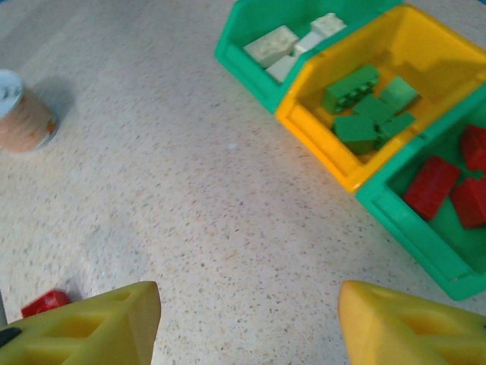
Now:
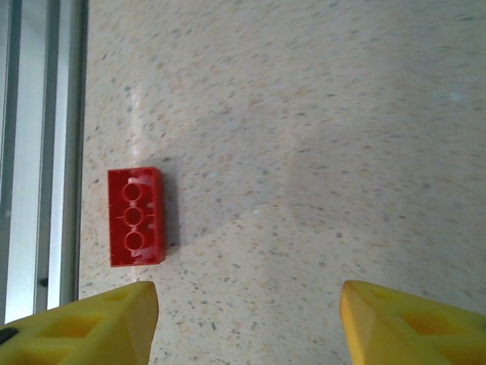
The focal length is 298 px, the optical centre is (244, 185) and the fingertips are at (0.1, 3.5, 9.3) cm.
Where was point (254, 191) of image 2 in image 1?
[134, 268]
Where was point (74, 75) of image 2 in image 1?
out of view
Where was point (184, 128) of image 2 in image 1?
[73, 254]
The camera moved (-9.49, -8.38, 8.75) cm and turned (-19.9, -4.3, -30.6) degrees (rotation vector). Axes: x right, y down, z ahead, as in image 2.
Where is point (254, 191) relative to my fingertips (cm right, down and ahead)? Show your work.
In image 1: (134, 268)
Lens distortion: small
Corrected for the turn = (134, 268) rotated by (19.9, 4.3, 30.6) degrees = (159, 107)
Shift in x = 159 − 254 = -95 px
Pixels from centre = 159 − 244 = -85 px
Depth = (focal length × move right − pixels from centre × move ahead) / shift = (298 × (-9.49) − (-85) × 8.75) / (-95) = (-2828.02 − (-743.75)) / (-95) = -2084.27 / (-95) = 21.9 cm
Right of the camera = (x − centre x) × depth / focal length = (254 − 244) × 21.9 / 298 = 0.7 cm
Down from the camera = (y − centre y) × depth / focal length = (191 − 185) × 21.9 / 298 = 0.4 cm
From the fingertips = (right, down, depth) − fingertips = (0.7, 0.4, 21.9) − (0.1, 3.5, 9.3) = (0.6, -3.1, 12.6) cm
If I closed now, would that point be between the fingertips? no
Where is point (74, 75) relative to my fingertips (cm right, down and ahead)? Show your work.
In image 1: out of view, so can't triangulate
Estimated depth ≈ 22.7 cm
Right of the camera ≈ -13.1 cm
Down from the camera ≈ -8.5 cm
From the fingertips = (right, down, depth) − fingertips = (-13.1, -8.5, 22.7) − (0.1, 3.5, 9.3) = (-13.2, -12.0, 13.4) cm
If I closed now, would that point be between the fingertips? no
